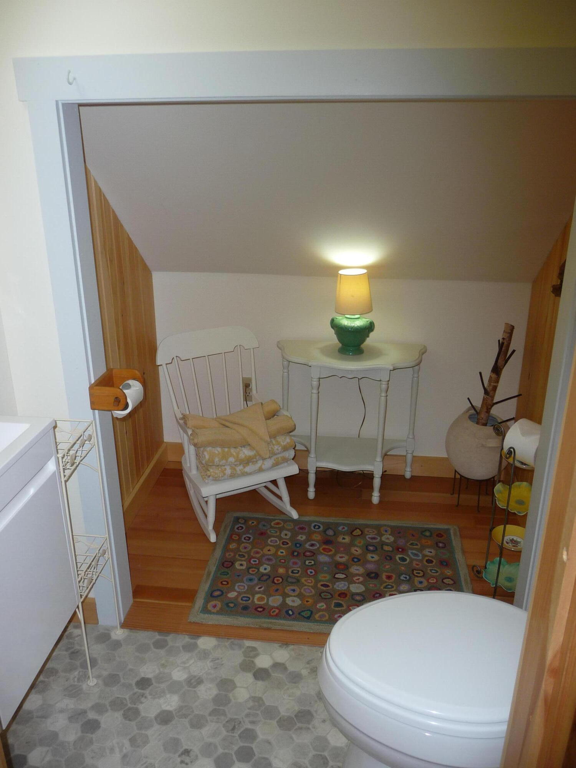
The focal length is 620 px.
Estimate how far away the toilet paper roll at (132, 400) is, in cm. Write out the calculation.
Edges: (133, 379), (120, 418)
Real span: about 11.7 cm
Span in the image = sqrt((133 - 120)^2 + (418 - 379)^2) = 41 px
Distance = focal length * real span / span in the image = 620 * 11.7 / 41 = 176.9 cm
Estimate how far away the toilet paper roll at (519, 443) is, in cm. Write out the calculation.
Edges: (526, 419), (518, 466)
Real span: about 15.1 cm
Span in the image = sqrt((526 - 518)^2 + (466 - 419)^2) = 48 px
Distance = focal length * real span / span in the image = 620 * 15.1 / 48 = 195.0 cm
